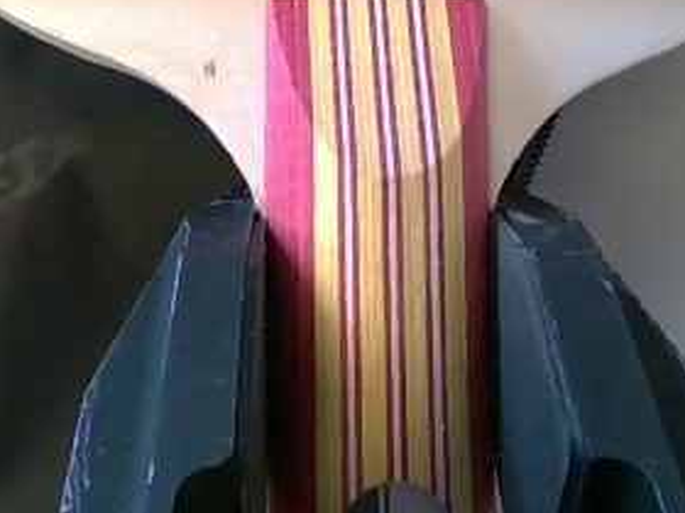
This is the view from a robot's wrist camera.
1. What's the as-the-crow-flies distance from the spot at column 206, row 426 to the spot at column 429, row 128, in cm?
4.0
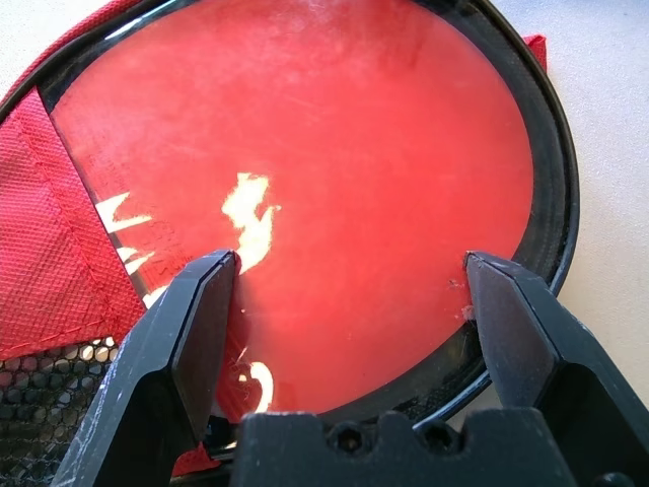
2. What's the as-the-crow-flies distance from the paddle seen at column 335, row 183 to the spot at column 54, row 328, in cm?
9.3
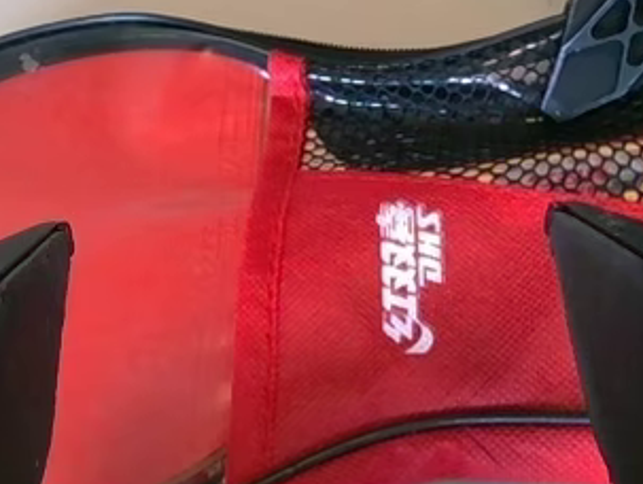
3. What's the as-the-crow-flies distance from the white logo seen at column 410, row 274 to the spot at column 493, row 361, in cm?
2.8
